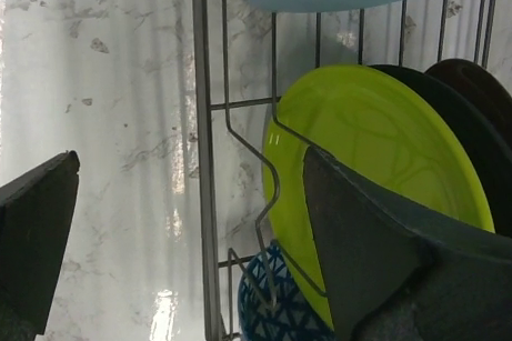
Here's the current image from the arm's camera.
After turning this image 90 degrees to the left, is the green plate @ column 354, row 110 in the bottom or top half?
[A] bottom
[B] top
[B] top
After a pan to centre the green plate @ column 354, row 110 that goes twice as far as needed, on which side of centre does the green plate @ column 354, row 110 end up, left or right?
[A] right
[B] left
[B] left
